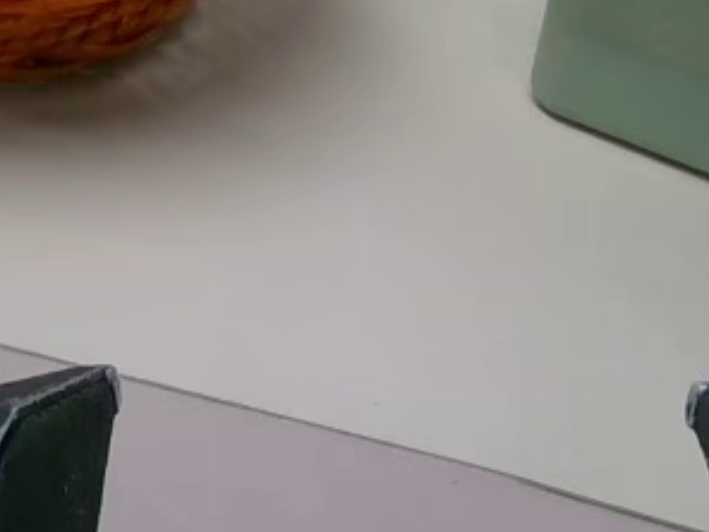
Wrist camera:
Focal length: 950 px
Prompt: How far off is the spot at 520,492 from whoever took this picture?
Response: Roughly 219 mm.

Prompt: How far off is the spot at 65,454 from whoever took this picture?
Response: Roughly 82 mm.

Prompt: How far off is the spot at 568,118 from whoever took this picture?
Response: Roughly 344 mm.

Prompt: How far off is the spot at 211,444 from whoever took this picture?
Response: Roughly 212 mm.

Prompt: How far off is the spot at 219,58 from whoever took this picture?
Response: Roughly 365 mm.

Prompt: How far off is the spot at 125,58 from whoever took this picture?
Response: Roughly 353 mm.

